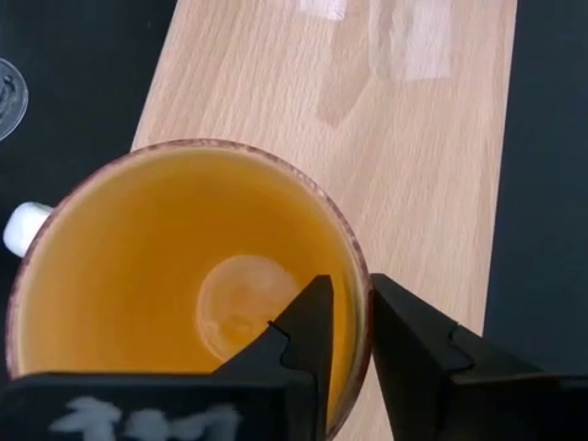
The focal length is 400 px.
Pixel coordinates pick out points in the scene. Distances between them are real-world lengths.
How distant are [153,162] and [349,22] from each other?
6.94 inches

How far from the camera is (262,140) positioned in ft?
0.711

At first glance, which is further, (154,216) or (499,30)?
(499,30)

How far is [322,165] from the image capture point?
21.5 centimetres

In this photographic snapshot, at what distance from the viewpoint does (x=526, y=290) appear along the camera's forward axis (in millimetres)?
246

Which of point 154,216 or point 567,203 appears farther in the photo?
point 567,203

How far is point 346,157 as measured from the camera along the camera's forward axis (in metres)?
0.216

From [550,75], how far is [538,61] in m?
0.013

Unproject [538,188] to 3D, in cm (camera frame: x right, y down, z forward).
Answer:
(16.7, -2.2, 26.1)

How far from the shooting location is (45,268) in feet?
0.334

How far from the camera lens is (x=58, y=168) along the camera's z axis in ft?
0.843

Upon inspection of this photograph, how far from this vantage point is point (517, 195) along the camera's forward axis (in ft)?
0.852

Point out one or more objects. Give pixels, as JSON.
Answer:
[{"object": "white handle", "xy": [26, 223]}]

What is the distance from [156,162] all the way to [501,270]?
22.6cm

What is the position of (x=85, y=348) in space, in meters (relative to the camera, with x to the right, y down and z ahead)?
(-0.057, 0.035, 0.110)

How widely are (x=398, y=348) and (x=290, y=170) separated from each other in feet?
0.167

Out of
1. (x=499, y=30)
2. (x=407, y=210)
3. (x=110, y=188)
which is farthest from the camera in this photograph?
(x=499, y=30)

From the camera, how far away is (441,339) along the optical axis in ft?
0.213
